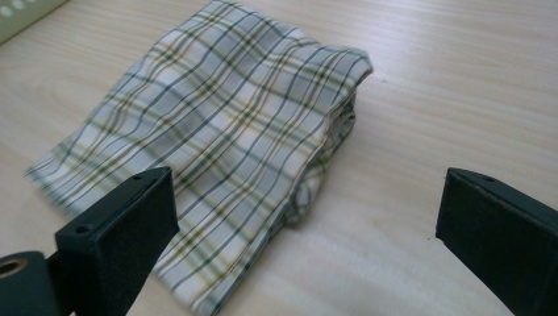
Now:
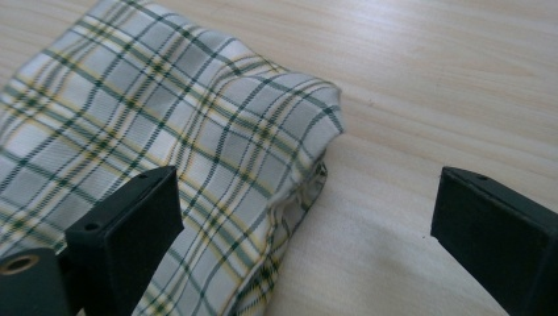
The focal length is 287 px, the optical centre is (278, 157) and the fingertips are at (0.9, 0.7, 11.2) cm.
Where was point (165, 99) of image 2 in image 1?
[250, 62]
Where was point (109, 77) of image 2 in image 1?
[218, 45]
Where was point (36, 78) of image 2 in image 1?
[172, 43]
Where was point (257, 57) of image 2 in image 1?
[311, 39]
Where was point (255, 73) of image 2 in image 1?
[312, 46]
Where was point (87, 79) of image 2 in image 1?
[204, 46]
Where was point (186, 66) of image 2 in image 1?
[265, 43]
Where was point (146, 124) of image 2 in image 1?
[237, 77]
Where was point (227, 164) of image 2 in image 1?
[294, 98]
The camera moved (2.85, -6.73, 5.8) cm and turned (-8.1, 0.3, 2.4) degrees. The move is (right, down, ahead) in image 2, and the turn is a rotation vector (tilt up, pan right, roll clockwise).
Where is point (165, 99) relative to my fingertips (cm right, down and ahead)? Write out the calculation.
In image 1: (250, 62)
Lens distortion: small
With the camera's turn undone = (250, 62) rotated by (8.1, -0.3, -2.4) degrees = (242, 16)
Disparity in y = 16 - 99 = -83 px
Pixels from centre = 16 - 157 = -141 px
Depth = (focal length · move down - pixels from centre · move ahead) / disparity = (287 · (-6.73) - (-141) · 5.8) / (-83) = (-1931.51 - (-817.8)) / (-83) = -1113.71 / (-83) = 13.4 cm
Right of the camera = (x - centre x) · depth / focal length = (165 - 278) · 13.4 / 287 = -5.3 cm
Down from the camera = (y - centre y) · depth / focal length = (99 - 157) · 13.4 / 287 = -2.7 cm
From the fingertips = (right, down, depth) - fingertips = (-5.3, -2.7, 13.4) - (0.9, 0.7, 11.2) = (-6.2, -3.4, 2.2) cm
Between the fingers? no
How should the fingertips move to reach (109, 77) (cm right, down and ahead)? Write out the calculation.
In image 1: (218, 45)
Lens distortion: small
With the camera's turn undone = (218, 45) rotated by (8.1, -0.3, -2.4) degrees = (206, -2)
Disparity in x = 206 - 109 = 97 px
Pixels from centre = 206 - 278 = -72 px
Depth = (focal length · move right - pixels from centre · move ahead) / disparity = (287 · 2.85 - (-72) · 5.8) / 97 = (817.95 - (-417.6)) / 97 = 1235.55 / 97 = 12.7 cm
Right of the camera = (x - centre x) · depth / focal length = (109 - 278) · 12.7 / 287 = -7.5 cm
Down from the camera = (y - centre y) · depth / focal length = (77 - 157) · 12.7 / 287 = -3.5 cm
From the fingertips = (right, down, depth) - fingertips = (-7.5, -3.5, 12.7) - (0.9, 0.7, 11.2) = (-8.4, -4.2, 1.5) cm
Between the fingers? no
